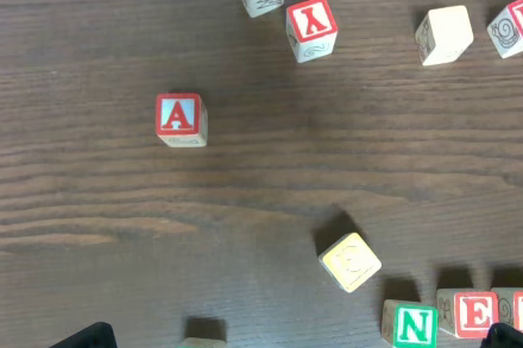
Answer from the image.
(1) please estimate depth for the green-lettered cube @ (408,322)
(in cm)
Solution: 25.7 cm
(2) To grasp the yellow-faced cube @ (350,261), what opening width is needed? (in cm)
Solution: 3.1 cm
(3) what is distance of the yellow-faced cube @ (350,261) to the camera
(in cm)
Solution: 26.0 cm
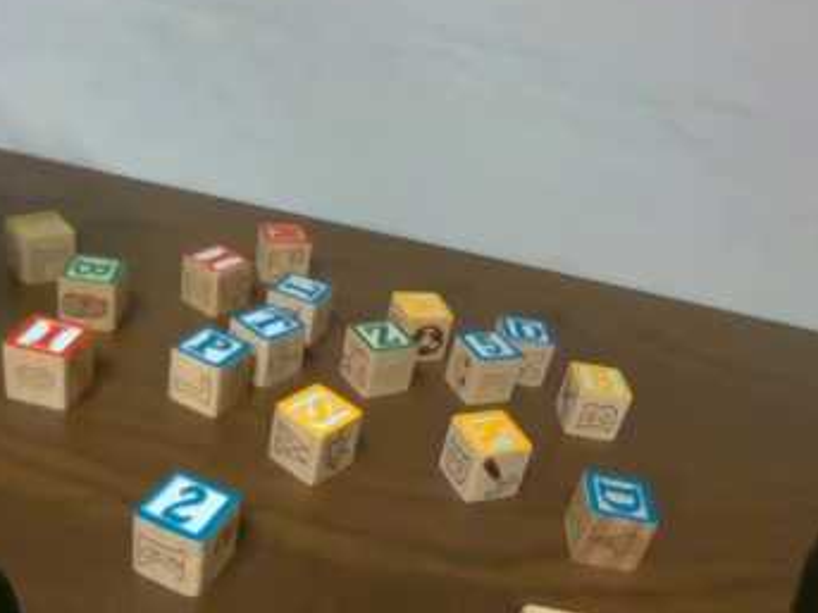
(4) please estimate depth for the yellow-faced cube @ (315,430)
(in cm)
Solution: 34.3 cm
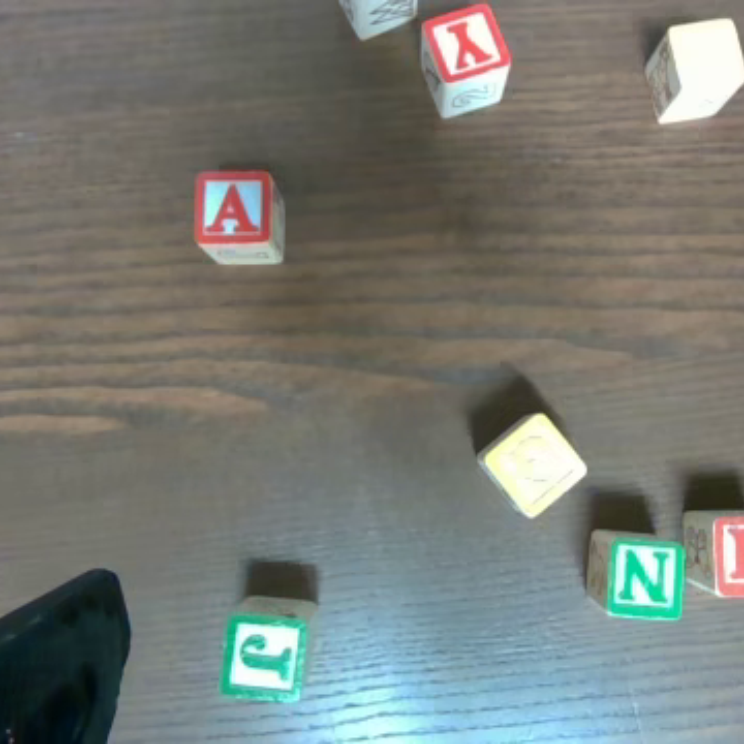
(5) please estimate depth for the green-lettered cube @ (265,654)
(in cm)
Solution: 24.8 cm
